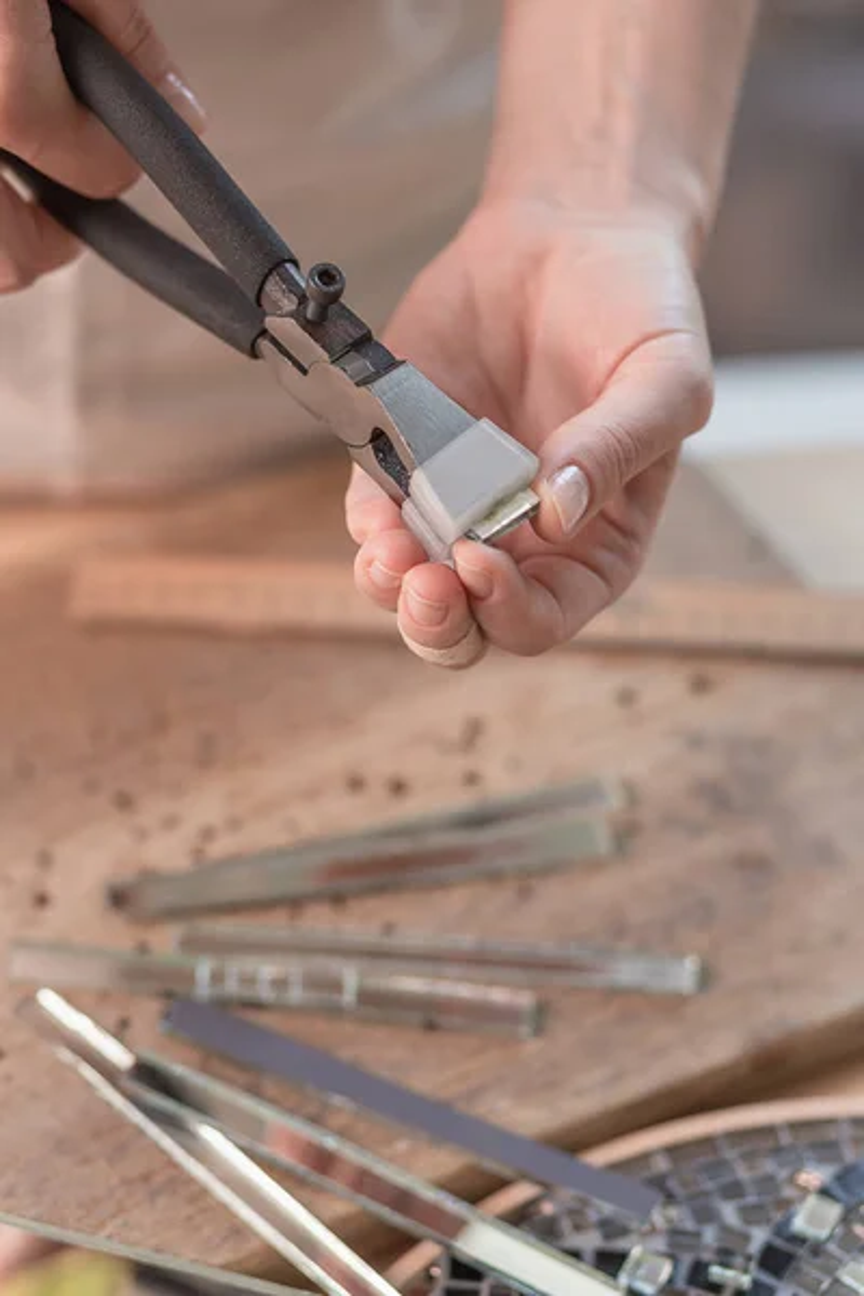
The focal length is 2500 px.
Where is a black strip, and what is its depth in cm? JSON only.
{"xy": [400, 1104], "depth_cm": 73.2}
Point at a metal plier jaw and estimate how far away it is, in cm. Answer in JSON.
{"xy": [398, 422], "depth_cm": 62.4}
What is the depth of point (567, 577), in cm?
70.2
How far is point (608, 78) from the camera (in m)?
0.799
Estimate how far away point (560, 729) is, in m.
0.868
